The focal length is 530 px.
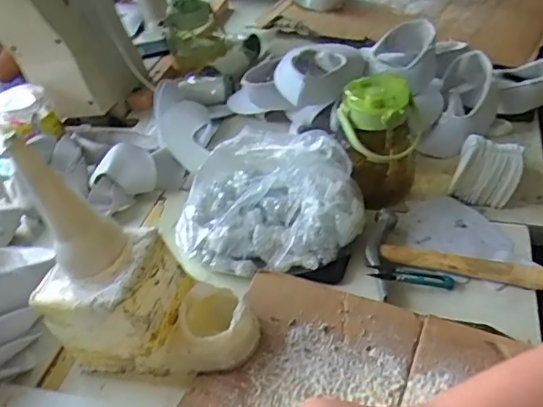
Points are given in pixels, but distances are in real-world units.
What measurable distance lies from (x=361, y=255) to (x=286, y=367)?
0.626ft

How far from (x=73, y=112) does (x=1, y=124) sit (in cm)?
12.9

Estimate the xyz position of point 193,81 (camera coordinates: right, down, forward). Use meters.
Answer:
(-0.148, -0.232, 1.013)

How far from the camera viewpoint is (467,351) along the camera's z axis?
1.769 ft

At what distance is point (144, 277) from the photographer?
528 millimetres

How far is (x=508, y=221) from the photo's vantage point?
71.0cm

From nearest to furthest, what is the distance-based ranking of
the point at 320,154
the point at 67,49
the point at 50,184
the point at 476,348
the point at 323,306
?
the point at 50,184 → the point at 476,348 → the point at 323,306 → the point at 320,154 → the point at 67,49

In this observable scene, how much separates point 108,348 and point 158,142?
0.444 m

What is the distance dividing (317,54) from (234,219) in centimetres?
31.6

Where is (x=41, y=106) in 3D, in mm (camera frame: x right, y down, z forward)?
(-444, -187, 1027)

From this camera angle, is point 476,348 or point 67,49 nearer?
point 476,348

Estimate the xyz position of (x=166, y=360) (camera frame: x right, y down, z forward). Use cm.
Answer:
(-10.8, 16.1, 54.5)

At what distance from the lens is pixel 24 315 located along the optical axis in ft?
1.978

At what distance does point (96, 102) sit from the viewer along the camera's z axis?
39.26 inches

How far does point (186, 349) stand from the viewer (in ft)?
1.749

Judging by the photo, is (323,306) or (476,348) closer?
(476,348)

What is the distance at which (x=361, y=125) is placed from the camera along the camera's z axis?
693 millimetres

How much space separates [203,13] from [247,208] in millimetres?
559

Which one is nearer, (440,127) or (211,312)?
(211,312)

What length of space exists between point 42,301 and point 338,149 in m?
0.387

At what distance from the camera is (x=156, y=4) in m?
1.278

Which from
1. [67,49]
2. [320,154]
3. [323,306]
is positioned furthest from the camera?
[67,49]

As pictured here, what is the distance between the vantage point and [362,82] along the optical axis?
0.712 m
